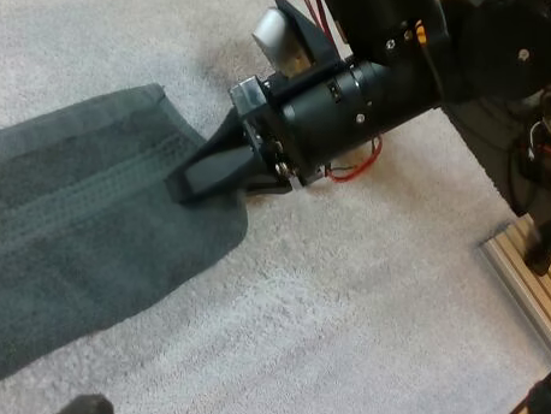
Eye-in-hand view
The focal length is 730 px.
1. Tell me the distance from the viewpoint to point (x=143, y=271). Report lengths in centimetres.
45.1 centimetres.
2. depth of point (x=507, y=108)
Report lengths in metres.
1.208 metres.
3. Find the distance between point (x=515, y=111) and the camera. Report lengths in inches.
48.0 inches.
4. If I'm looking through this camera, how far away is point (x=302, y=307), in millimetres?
503 millimetres.
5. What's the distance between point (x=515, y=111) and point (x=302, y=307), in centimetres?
84.2 centimetres.
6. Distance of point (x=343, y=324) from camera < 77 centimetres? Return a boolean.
True
